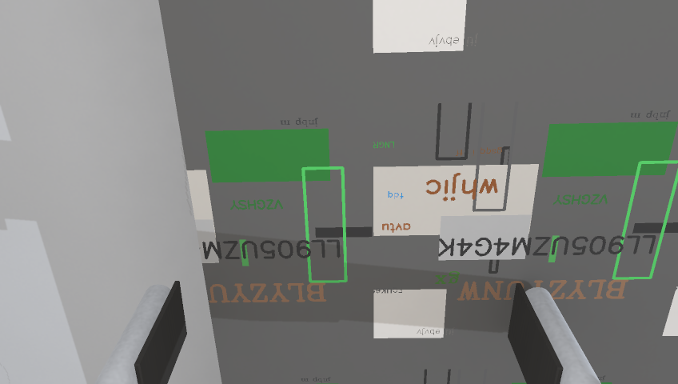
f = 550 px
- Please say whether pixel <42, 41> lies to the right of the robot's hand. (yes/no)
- No
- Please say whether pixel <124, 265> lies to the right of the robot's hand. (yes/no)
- No
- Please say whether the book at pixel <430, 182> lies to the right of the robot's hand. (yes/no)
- Yes
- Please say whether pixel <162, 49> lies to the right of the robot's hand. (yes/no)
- No
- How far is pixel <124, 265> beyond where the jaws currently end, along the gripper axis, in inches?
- About 1.3 in
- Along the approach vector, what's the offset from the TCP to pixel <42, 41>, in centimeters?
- About 3.3 cm
